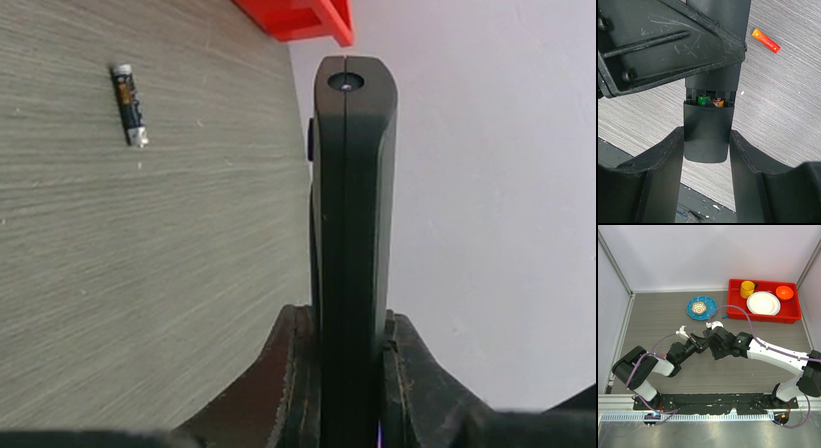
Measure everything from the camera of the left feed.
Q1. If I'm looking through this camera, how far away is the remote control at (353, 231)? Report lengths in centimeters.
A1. 9.9cm

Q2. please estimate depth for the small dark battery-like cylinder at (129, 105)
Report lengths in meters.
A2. 0.344m

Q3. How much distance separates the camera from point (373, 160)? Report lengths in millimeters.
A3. 94mm

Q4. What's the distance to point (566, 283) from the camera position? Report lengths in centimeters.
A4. 69.1cm

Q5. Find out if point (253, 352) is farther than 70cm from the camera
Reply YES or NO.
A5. NO

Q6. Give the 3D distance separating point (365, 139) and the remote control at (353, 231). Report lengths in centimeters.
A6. 1.5cm

